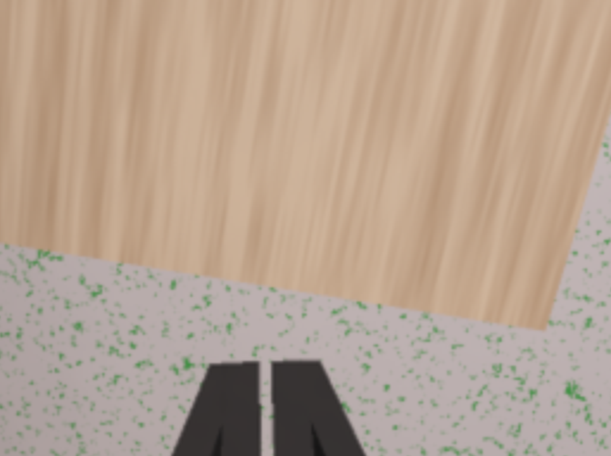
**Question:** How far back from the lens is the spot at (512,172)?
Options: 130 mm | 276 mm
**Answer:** 276 mm

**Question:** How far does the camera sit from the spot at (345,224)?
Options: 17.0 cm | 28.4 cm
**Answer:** 28.4 cm

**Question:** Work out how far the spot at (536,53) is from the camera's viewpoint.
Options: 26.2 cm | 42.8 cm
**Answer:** 26.2 cm

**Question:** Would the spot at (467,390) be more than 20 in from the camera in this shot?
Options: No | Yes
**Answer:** No

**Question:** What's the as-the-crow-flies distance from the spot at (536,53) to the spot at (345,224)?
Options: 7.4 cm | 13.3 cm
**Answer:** 7.4 cm

